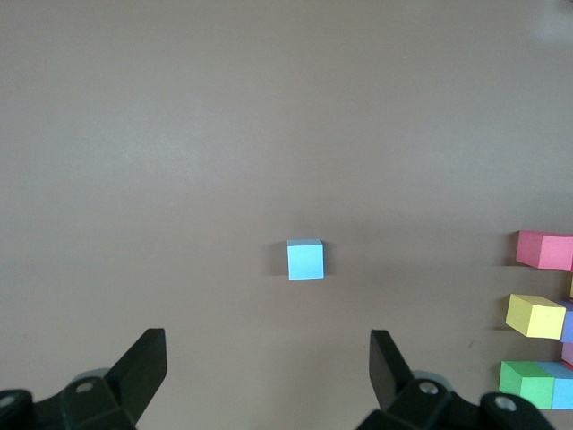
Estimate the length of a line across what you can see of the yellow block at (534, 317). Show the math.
Physical span ≈ 7.8 cm
Edge pixels: (531, 337), (539, 297)
Span in the image = √((539 - 531)² + (337 - 297)²) = 41 px
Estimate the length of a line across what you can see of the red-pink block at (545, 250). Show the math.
Physical span ≈ 6.4 cm
Edge pixels: (544, 267), (547, 232)
Span in the image = √((547 - 544)² + (267 - 232)²) = 35 px
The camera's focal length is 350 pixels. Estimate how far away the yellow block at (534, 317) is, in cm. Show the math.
Distance = focal length × physical span / span in the image = 350 × 7.8 / 41 = 66.6 cm
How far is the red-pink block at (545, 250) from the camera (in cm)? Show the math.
Distance = focal length × physical span / span in the image = 350 × 6.4 / 35 = 64.0 cm
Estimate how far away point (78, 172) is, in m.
0.626
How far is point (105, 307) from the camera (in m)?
0.654
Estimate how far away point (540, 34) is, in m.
0.623
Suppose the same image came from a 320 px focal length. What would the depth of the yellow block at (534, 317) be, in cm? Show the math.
Distance = focal length × physical span / span in the image = 320 × 7.8 / 41 = 60.9 cm
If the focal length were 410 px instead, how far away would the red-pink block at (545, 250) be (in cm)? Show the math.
Distance = focal length × physical span / span in the image = 410 × 6.4 / 35 = 75.0 cm
